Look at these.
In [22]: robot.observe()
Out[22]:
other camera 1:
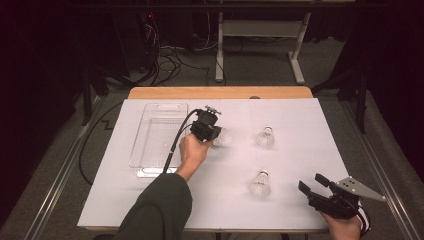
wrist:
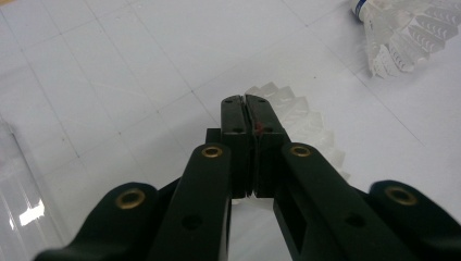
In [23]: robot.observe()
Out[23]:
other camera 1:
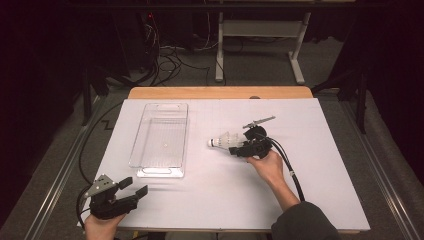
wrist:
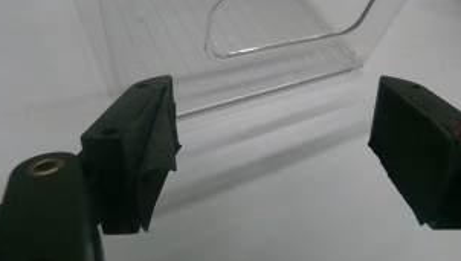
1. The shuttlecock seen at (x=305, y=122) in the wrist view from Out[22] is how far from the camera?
About 17.8 cm
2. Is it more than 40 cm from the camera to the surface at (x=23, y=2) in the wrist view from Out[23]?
No
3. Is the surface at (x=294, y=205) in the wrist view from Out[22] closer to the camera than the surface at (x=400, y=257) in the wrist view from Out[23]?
Yes
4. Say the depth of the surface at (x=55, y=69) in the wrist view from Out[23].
About 17.2 cm
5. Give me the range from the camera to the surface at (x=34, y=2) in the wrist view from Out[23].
About 19.7 cm
